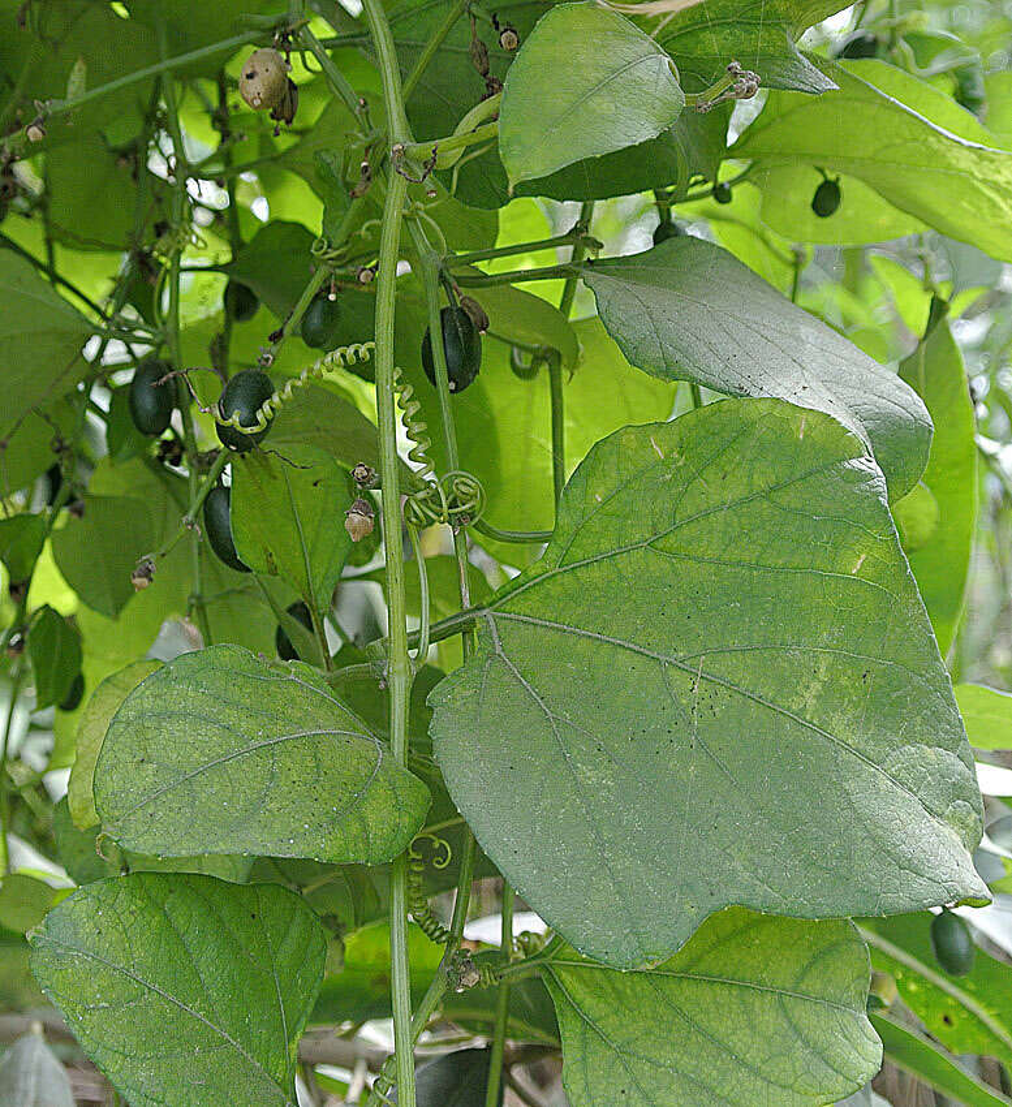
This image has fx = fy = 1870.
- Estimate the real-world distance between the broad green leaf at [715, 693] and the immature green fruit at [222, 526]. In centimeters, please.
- approximately 12.0 centimeters
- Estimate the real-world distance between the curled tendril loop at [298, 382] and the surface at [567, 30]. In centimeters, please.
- approximately 8.2 centimeters
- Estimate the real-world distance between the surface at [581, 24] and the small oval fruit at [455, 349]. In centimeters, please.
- approximately 7.7 centimeters
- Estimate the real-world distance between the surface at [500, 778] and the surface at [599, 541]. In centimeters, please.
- approximately 4.4 centimeters
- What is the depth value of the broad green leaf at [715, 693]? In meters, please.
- approximately 0.276 meters
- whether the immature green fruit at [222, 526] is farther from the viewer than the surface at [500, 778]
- yes
